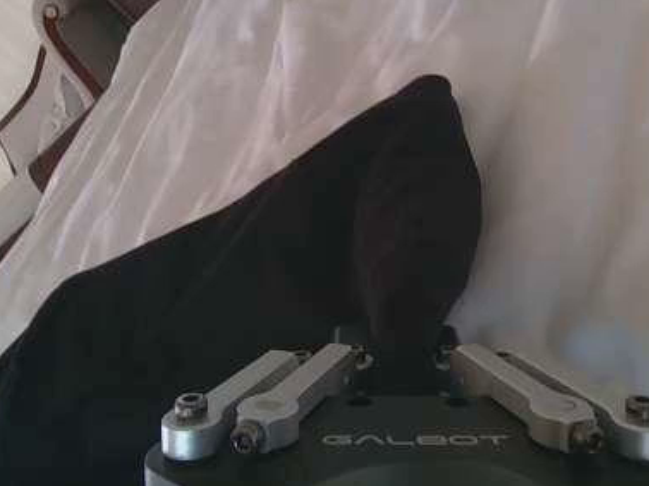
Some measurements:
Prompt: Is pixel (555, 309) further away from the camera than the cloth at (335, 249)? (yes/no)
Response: No

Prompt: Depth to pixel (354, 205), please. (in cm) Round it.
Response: ~28 centimeters

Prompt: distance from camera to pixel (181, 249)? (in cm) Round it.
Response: ~33 centimeters

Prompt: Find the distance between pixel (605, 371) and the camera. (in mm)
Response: ~209 millimeters

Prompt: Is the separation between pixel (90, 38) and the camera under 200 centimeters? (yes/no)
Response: No

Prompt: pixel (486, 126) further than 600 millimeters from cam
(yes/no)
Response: No

